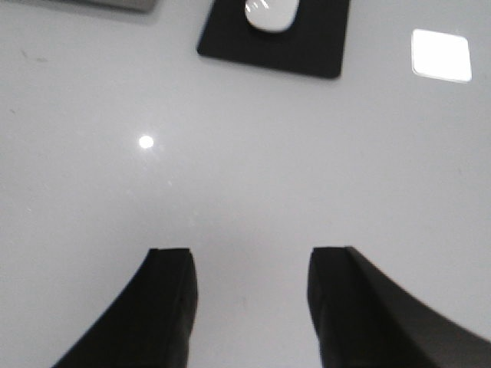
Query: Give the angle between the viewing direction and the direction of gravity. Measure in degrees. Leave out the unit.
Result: 25
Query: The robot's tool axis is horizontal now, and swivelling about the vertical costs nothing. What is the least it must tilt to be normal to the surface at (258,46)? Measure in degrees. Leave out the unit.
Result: 90
